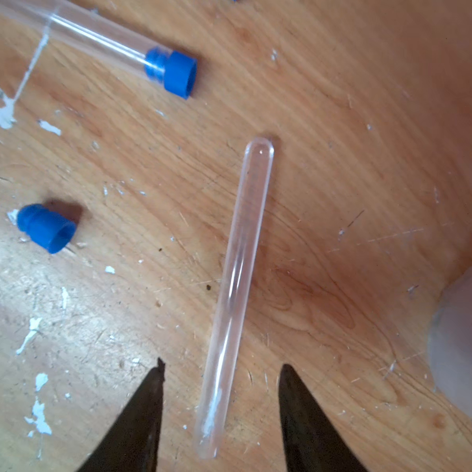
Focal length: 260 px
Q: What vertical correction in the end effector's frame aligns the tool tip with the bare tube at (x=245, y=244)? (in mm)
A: Go 21 millimetres up.
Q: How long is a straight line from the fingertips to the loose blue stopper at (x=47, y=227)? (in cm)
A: My estimate: 10 centimetres.
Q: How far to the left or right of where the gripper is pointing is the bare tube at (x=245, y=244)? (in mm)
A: Around 11 millimetres to the right.
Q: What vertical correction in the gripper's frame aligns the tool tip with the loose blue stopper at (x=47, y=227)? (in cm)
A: It's 4 centimetres up in the gripper's frame.
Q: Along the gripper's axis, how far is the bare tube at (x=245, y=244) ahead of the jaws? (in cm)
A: Looks like 6 centimetres.
